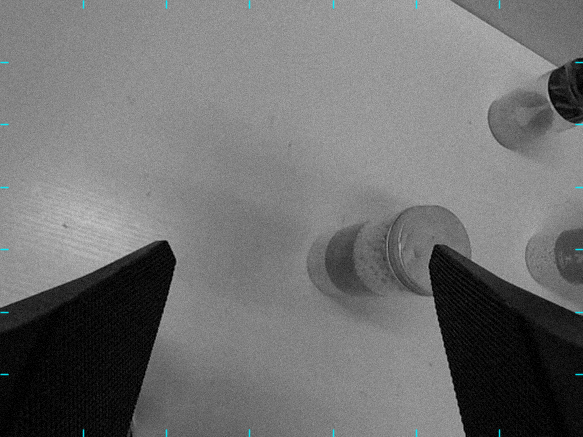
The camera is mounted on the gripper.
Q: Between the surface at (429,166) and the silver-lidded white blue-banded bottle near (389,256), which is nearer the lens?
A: the silver-lidded white blue-banded bottle near (389,256)
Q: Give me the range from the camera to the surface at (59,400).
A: approx. 9.1 cm
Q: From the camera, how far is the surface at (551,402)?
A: approx. 7.2 cm
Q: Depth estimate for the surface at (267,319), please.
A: approx. 38.7 cm
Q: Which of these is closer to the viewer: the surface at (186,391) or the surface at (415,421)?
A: the surface at (186,391)
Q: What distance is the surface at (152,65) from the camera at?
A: approx. 38.6 cm
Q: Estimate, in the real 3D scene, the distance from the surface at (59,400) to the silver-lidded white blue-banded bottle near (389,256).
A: approx. 21.6 cm
